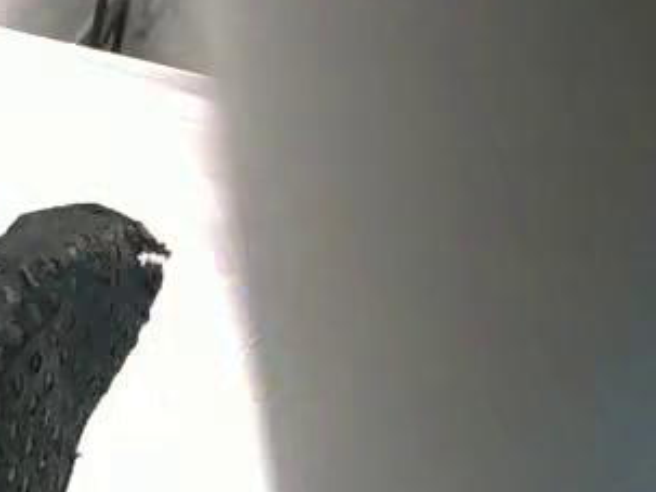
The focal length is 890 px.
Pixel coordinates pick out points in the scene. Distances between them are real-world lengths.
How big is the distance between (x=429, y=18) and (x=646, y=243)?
20 millimetres

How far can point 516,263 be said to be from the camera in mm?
57

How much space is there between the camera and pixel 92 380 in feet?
0.28

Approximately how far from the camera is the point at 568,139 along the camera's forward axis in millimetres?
51

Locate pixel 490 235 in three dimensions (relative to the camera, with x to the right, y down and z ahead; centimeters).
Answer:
(1.0, -0.1, 5.6)

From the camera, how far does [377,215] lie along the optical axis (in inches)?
2.24

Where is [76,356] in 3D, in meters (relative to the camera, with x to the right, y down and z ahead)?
(-0.023, 0.010, 0.082)

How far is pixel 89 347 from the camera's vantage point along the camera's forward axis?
86 mm

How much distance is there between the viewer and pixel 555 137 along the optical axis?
0.167 ft

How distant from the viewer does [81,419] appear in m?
0.09

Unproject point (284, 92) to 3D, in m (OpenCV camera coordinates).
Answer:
(-0.003, -0.010, 0.054)

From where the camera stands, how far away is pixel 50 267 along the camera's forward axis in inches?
3.16

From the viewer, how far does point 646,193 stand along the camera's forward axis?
0.05m
